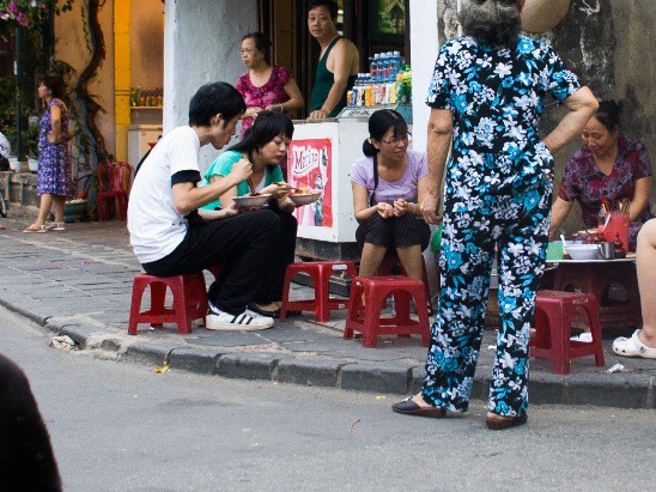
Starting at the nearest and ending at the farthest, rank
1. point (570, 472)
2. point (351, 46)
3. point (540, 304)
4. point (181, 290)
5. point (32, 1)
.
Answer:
point (570, 472), point (540, 304), point (181, 290), point (351, 46), point (32, 1)

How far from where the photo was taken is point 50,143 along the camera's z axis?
1535cm

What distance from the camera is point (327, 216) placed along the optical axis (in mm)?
9488

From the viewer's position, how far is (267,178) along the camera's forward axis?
866cm

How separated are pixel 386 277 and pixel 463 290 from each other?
202cm

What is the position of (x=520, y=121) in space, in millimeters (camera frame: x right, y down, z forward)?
(858, -557, 5499)

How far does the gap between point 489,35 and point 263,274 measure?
325 cm

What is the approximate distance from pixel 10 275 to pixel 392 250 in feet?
14.7

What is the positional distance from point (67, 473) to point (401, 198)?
12.3ft

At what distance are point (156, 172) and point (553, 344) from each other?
288 centimetres

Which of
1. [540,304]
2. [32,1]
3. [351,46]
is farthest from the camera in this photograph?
[32,1]

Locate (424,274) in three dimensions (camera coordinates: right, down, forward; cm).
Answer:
(63, 19, 813)

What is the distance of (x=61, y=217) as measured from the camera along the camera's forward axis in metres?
16.2

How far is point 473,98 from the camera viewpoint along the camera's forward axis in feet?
18.1

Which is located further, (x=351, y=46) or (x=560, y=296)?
(x=351, y=46)

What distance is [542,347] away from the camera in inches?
263

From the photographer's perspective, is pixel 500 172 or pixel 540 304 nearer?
pixel 500 172

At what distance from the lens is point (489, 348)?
7.36 meters

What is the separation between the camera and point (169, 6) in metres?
12.3

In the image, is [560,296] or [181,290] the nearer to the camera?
[560,296]

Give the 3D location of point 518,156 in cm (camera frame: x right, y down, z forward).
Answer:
(85, -40, 548)

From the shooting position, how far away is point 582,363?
6759 millimetres

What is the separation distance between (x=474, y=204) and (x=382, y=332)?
84.3 inches
